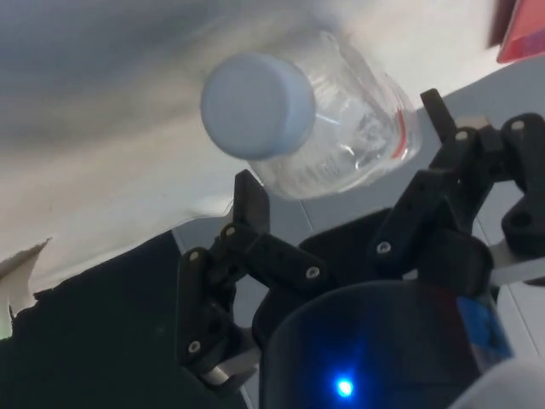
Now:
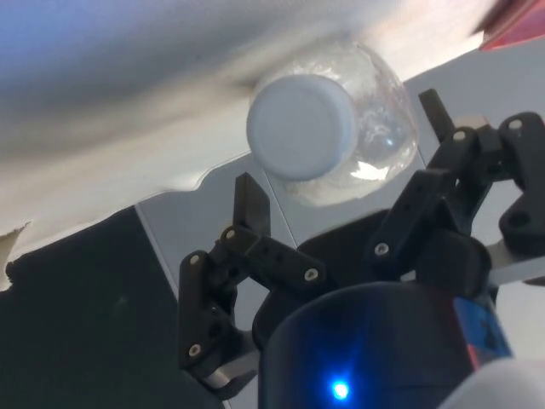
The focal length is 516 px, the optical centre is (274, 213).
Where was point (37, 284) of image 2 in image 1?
[78, 311]
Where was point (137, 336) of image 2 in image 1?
[174, 366]
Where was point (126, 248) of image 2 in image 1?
[165, 278]
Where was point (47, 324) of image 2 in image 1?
[85, 350]
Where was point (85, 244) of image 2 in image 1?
[125, 273]
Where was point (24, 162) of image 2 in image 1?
[5, 139]
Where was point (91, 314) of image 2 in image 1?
[129, 343]
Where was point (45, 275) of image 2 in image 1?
[85, 302]
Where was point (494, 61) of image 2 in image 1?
[533, 86]
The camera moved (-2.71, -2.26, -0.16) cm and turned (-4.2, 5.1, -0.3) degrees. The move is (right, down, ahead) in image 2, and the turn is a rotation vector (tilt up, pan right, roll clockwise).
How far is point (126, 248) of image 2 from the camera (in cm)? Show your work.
Match in image 1: (165, 278)
Lens distortion: small
With the camera's turn undone = (165, 278) rotated by (4.2, -5.1, 0.3) degrees = (117, 240)
Shift in x = 117 - 126 = -9 px, too small to triangulate
Estimated depth ≈ 138.5 cm
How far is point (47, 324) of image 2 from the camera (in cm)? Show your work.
Match in image 1: (85, 350)
Lens distortion: small
With the camera's turn undone = (85, 350) rotated by (4.2, -5.1, 0.3) degrees = (34, 313)
Shift in x = 34 - 47 = -13 px
Pixels from centre = 34 - 274 = -240 px
Depth = (focal length * move right - pixels from centre * move ahead) / shift = (516 * (-2.71) - (-240) * (-0.16)) / (-13) = (-1398.36 - 38.4) / (-13) = -1436.76 / (-13) = 110.5 cm
